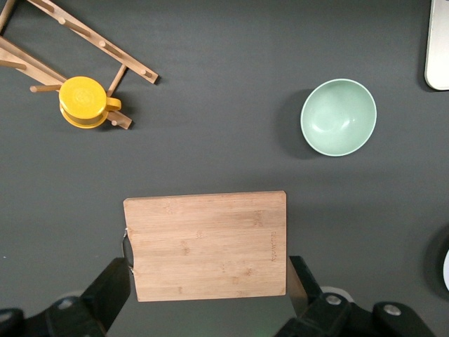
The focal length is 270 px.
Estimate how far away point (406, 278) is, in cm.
61.1
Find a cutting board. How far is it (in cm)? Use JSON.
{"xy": [205, 246], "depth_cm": 57.5}
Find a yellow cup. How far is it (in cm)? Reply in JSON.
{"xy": [85, 104], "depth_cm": 42.3}
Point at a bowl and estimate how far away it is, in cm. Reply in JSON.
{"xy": [339, 114], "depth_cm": 52.1}
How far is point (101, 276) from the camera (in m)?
0.127
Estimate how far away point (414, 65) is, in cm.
51.3
